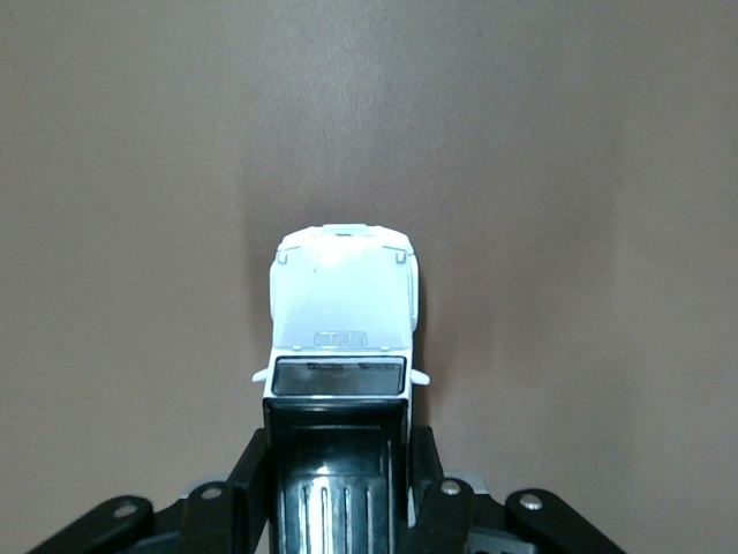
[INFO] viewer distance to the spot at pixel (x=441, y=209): 17.0 cm
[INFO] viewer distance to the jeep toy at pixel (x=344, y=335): 14.6 cm
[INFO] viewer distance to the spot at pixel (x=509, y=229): 16.9 cm
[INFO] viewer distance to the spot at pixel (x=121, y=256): 18.0 cm
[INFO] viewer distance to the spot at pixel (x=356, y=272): 14.7 cm
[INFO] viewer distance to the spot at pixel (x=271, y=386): 13.6 cm
